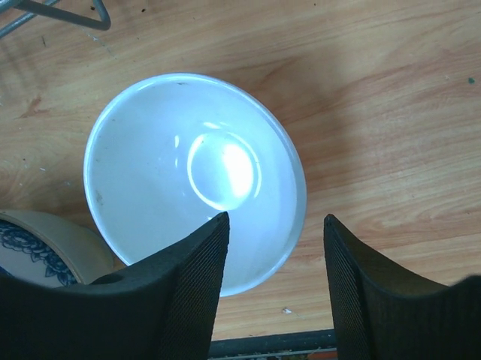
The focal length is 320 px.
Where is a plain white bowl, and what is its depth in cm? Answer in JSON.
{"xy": [191, 157], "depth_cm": 20.0}
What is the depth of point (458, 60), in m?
0.179
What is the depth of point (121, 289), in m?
0.062
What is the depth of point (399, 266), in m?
0.087
